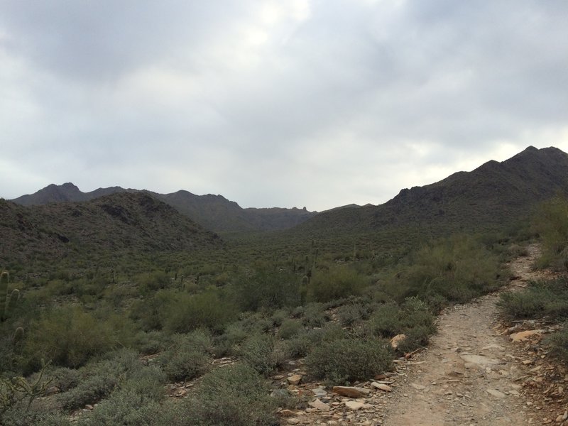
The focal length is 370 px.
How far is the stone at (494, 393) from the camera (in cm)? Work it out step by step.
Edge pixels: (487, 389), (504, 397)
Actual size ≈ 27.5 cm
Size in the image = √((504 - 487)² + (397 - 389)²) = 19 px
Distance = focal length · actual size / size in the image = 370 · 27.5 / 19 = 535.5 cm
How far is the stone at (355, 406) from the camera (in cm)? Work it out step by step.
Edge pixels: (344, 403), (363, 407)
Actual size ≈ 27.7 cm
Size in the image = √((363 - 344)² + (407 - 403)²) = 19 px
Distance = focal length · actual size / size in the image = 370 · 27.7 / 19 = 539.4 cm
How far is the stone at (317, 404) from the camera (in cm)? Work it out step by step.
Edge pixels: (311, 401), (329, 410)
Actual size ≈ 29.2 cm
Size in the image = √((329 - 311)² + (410 - 401)²) = 20 px
Distance = focal length · actual size / size in the image = 370 · 29.2 / 20 = 540.2 cm
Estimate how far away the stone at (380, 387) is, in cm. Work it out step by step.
Edge pixels: (370, 383), (392, 390)
Actual size ≈ 34.6 cm
Size in the image = √((392 - 370)² + (390 - 383)²) = 23 px
Distance = focal length · actual size / size in the image = 370 · 34.6 / 23 = 556.6 cm
